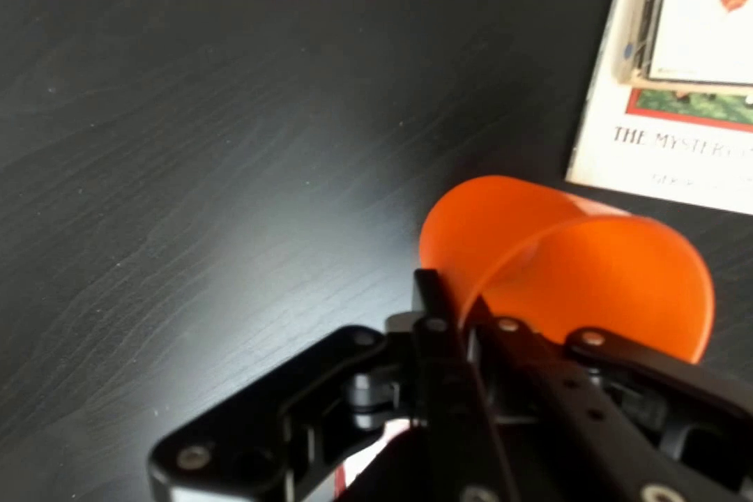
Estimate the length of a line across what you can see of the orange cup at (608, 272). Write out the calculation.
True size ≈ 10.0 cm
Edges: (420, 241), (712, 290)
Size in the image = √((712 - 420)² + (290 - 241)²) = 296 px
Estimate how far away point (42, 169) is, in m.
0.25
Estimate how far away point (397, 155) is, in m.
0.23
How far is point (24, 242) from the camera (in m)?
0.27
